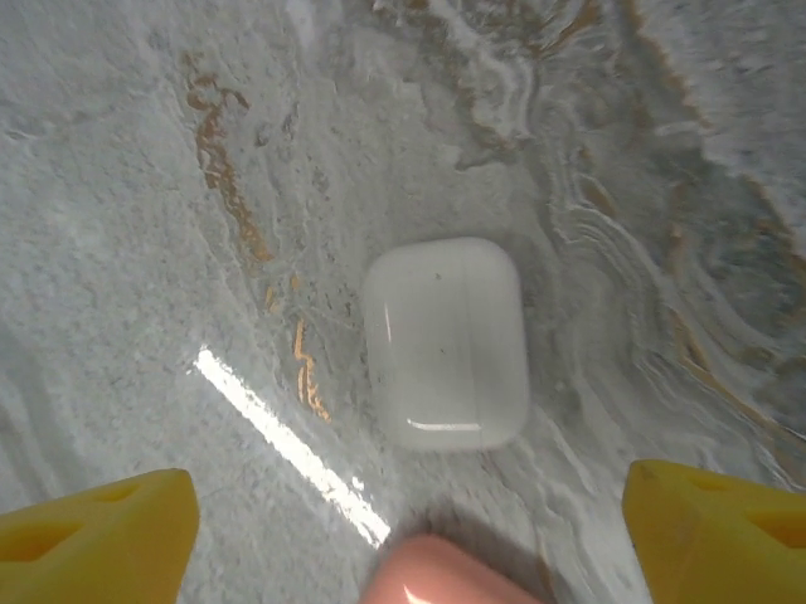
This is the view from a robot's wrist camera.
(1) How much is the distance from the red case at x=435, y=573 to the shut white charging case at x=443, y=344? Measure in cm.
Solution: 6.6 centimeters
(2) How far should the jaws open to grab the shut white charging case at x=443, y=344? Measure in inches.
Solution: 1.8 inches
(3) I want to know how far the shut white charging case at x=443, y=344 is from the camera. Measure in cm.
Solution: 13.3 centimeters
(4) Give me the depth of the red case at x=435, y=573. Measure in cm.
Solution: 14.0 centimeters
